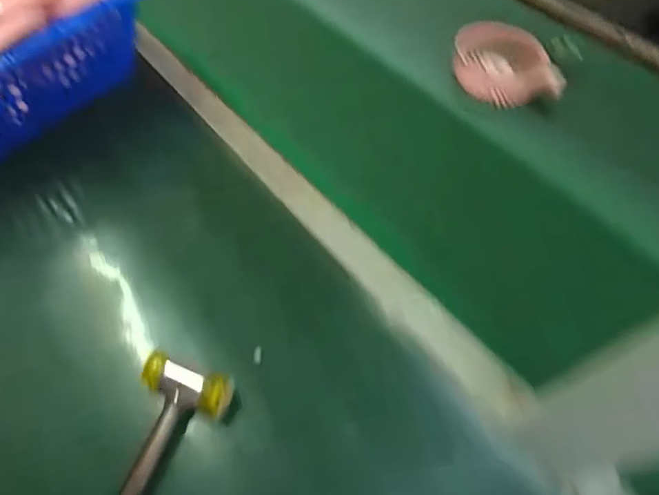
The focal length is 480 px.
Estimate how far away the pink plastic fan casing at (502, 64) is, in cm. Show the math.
Endpoints: (453, 74), (563, 74)
Real span ≈ 11.7 cm
Span in the image = 563 - 453 = 110 px
Depth = focal length · real span / span in the image = 480 · 11.7 / 110 = 51.1 cm
